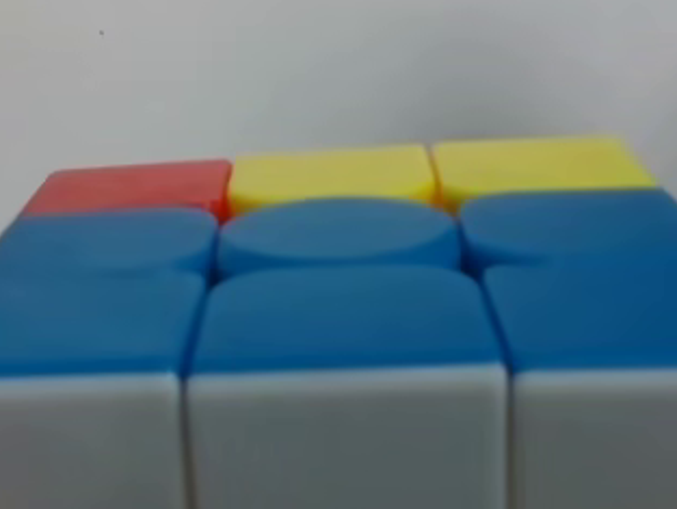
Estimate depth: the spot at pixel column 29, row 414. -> ~0.077 meters
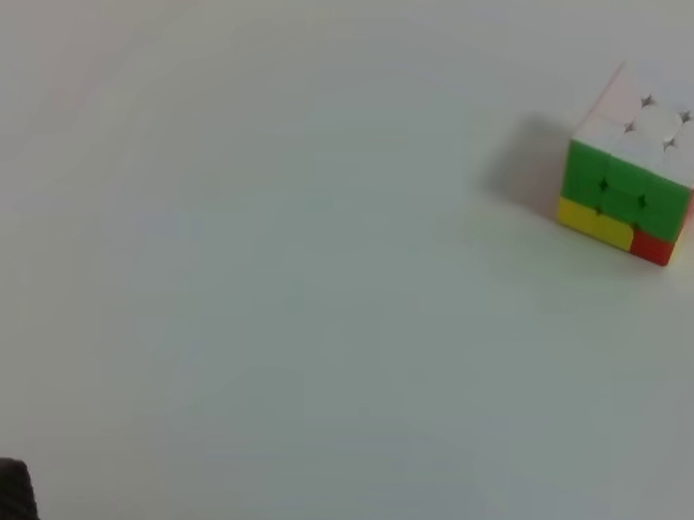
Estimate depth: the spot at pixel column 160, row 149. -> ~0.477 meters
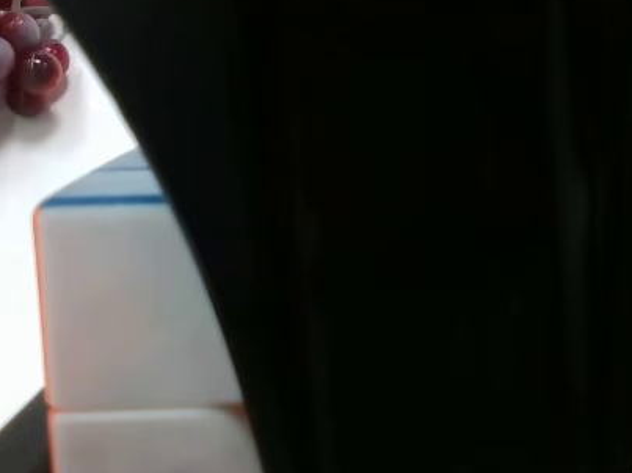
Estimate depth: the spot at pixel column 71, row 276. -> ~0.083 meters
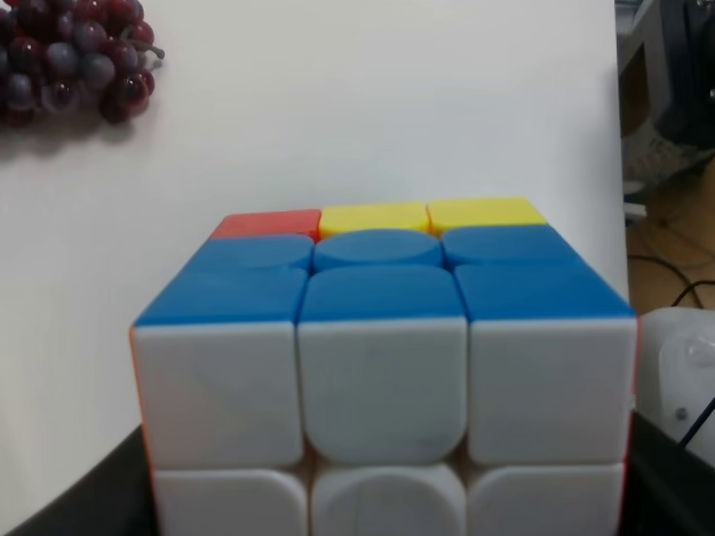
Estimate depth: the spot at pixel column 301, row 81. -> ~0.433 meters
